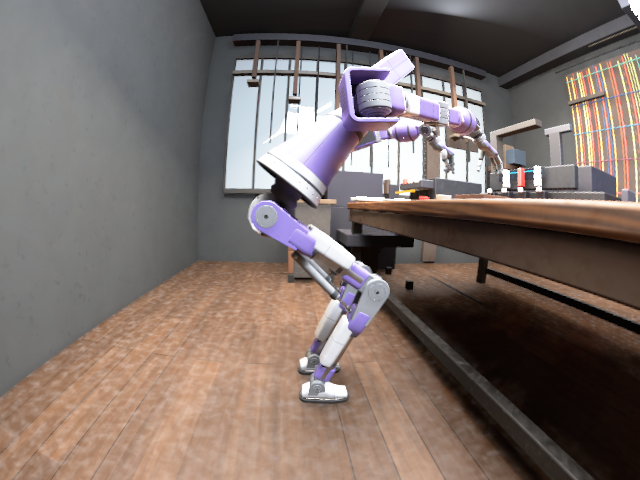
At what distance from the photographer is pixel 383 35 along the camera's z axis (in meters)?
2.898

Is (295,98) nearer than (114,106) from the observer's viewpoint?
No

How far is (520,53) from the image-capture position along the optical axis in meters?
2.502

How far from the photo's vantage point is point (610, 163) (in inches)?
68.19

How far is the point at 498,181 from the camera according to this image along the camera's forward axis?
4.452 ft

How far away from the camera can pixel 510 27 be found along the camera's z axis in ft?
6.748

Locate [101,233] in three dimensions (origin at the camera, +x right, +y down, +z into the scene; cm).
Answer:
(-131.8, -3.9, 131.1)

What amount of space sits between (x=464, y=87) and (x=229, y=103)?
314.5 cm

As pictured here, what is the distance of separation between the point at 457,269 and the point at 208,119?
11.992ft

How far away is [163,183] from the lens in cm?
217.1

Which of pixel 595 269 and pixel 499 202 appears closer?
pixel 595 269

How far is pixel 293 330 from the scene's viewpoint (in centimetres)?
151.0

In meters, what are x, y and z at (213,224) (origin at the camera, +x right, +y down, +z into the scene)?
(-1.303, -0.190, 3.222)

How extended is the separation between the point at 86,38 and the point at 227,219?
8.403ft

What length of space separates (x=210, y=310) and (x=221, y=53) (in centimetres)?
324.1

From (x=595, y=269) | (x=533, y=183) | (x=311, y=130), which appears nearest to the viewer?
(x=595, y=269)

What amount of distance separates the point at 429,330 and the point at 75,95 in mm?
2097

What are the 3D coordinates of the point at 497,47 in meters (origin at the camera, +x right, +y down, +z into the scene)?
(2.399, -2.601, 2.562)

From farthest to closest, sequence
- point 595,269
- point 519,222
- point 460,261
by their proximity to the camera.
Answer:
point 460,261 → point 519,222 → point 595,269

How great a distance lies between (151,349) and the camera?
1114 millimetres

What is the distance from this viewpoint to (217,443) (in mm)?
638

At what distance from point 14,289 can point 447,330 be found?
2227 millimetres
